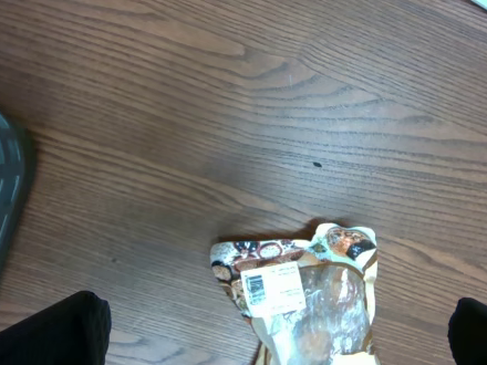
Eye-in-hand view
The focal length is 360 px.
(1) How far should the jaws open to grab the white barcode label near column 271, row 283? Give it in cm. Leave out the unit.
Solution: 4.9
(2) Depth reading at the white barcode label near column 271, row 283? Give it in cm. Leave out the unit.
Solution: 30.7
